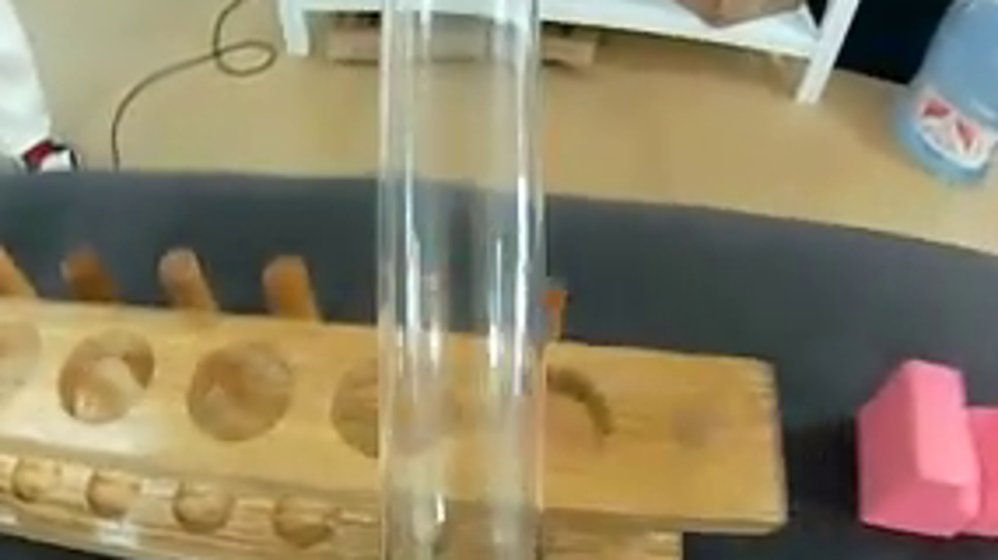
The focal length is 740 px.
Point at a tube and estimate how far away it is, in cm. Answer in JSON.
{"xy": [456, 201], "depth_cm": 8.8}
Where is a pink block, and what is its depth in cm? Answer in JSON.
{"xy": [919, 481], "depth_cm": 19.1}
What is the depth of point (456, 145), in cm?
8.8
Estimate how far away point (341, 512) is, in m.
0.199
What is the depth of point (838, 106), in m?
1.478
